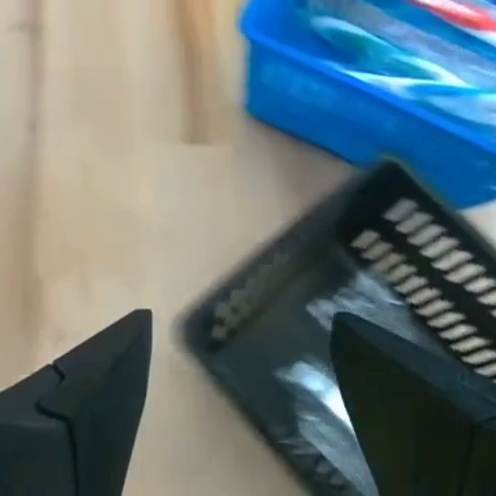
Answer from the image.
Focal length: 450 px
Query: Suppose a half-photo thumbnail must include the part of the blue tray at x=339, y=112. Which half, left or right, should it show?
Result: Right
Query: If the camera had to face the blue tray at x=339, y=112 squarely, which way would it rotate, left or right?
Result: Right
